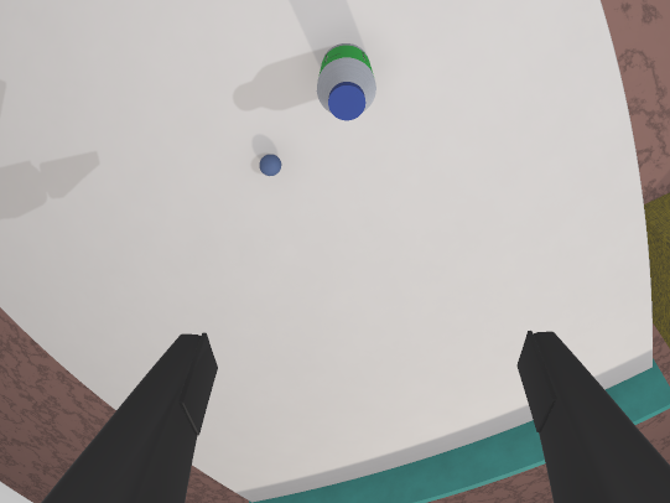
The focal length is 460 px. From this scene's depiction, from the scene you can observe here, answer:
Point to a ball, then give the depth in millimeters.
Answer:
(270, 165), 517 millimeters

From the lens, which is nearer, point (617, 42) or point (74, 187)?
point (74, 187)

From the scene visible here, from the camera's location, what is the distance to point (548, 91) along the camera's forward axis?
479 mm

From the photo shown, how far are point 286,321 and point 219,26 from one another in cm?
43.1

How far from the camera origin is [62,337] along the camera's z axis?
2.380 feet

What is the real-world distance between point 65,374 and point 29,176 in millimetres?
1985

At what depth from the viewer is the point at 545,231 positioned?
1.944 ft

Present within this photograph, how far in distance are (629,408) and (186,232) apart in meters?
0.89

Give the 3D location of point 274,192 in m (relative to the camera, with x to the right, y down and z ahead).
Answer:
(-0.076, -0.074, 0.565)

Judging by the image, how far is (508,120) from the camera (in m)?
0.50

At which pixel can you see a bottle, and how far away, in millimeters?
[346,82], 351 millimeters

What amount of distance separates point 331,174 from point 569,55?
324 mm

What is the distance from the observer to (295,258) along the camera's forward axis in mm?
622

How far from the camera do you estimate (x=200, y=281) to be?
0.65m

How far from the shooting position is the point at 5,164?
531mm

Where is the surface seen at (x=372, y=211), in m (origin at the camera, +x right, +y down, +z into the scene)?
(0.047, -0.052, 0.579)

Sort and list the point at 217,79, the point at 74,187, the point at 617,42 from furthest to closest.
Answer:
the point at 617,42 → the point at 74,187 → the point at 217,79

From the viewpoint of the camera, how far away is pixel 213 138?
523 mm
